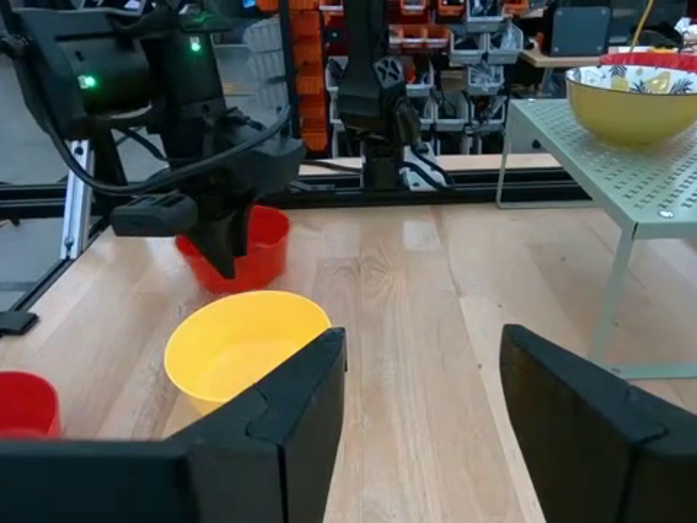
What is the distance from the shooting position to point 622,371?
0.36m

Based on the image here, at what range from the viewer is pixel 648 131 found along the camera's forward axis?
1.146ft

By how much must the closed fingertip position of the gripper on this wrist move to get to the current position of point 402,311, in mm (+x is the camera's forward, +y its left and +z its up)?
(329, -35, -28)

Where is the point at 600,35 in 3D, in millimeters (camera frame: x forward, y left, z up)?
(1971, -1095, 981)

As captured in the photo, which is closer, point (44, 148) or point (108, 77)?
point (108, 77)

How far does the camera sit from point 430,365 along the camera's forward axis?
0.38m

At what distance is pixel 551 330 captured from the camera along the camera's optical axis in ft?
1.32

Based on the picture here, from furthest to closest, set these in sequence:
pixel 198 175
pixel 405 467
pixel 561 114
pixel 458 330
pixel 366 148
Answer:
pixel 366 148 → pixel 561 114 → pixel 458 330 → pixel 198 175 → pixel 405 467

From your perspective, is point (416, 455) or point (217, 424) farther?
point (416, 455)

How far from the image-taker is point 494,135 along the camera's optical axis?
7.168ft

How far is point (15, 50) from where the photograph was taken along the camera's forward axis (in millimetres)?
288

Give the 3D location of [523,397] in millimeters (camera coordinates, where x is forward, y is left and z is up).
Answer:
(89, -34, -26)

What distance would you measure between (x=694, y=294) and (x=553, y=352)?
17.91 inches

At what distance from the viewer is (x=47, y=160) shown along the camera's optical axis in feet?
9.69

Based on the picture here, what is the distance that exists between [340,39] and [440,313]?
212.3 cm

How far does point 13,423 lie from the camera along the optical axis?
0.34 metres

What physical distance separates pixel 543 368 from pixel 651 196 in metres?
0.29

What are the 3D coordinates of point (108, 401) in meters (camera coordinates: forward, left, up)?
(0.364, 0.182, -0.107)

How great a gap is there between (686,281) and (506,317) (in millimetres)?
200

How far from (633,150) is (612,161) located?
0.04 m

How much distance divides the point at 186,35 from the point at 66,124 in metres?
0.10

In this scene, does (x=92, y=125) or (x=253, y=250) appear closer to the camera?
(x=92, y=125)

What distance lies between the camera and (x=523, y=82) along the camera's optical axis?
7.353 ft

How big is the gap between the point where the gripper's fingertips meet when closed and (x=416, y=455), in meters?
0.23

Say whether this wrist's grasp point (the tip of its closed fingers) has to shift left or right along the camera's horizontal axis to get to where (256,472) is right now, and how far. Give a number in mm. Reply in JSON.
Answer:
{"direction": "left", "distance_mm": 26}

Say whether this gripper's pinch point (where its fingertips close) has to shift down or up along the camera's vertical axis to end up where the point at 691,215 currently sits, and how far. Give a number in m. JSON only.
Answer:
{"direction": "up", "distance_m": 0.048}

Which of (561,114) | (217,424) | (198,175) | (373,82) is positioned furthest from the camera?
(373,82)
